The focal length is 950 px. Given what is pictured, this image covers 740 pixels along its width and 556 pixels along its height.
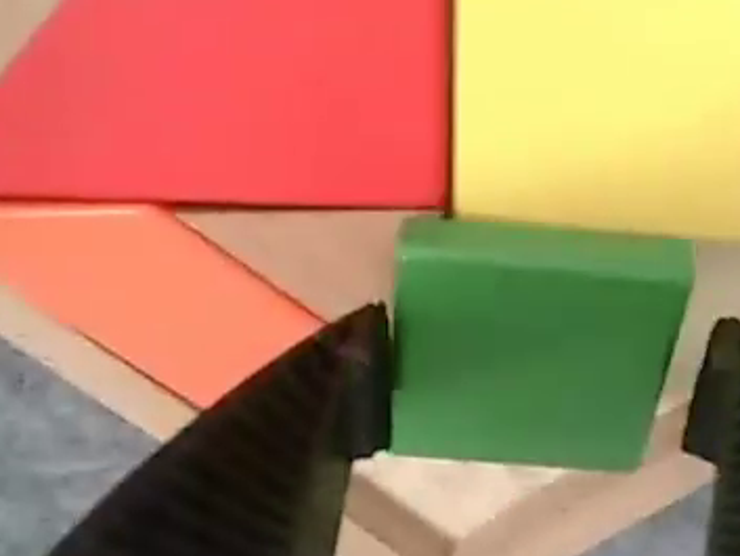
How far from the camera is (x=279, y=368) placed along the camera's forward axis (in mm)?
113

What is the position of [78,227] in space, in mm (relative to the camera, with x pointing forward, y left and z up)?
(133, 39, 7)

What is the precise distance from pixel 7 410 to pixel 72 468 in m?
0.02

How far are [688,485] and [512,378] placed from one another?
0.04 m

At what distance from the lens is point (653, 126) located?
0.11 metres

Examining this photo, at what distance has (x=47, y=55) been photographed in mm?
117

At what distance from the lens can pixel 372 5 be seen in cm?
10.7

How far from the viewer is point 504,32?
106 mm

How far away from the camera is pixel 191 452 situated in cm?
10.2

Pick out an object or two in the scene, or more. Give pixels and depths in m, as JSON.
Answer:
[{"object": "green square", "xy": [525, 366], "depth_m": 0.127}, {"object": "red triangle", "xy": [275, 1], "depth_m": 0.109}]

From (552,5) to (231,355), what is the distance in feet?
0.23

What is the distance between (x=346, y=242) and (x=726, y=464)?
5.6 cm

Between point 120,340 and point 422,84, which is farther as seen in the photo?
point 120,340

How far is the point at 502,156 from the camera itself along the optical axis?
11.6 cm

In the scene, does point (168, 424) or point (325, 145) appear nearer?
point (325, 145)

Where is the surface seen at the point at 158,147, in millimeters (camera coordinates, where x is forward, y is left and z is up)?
(123, 27, 17)

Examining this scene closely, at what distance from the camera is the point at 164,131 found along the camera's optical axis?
0.398 feet

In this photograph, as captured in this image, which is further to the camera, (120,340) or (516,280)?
(120,340)
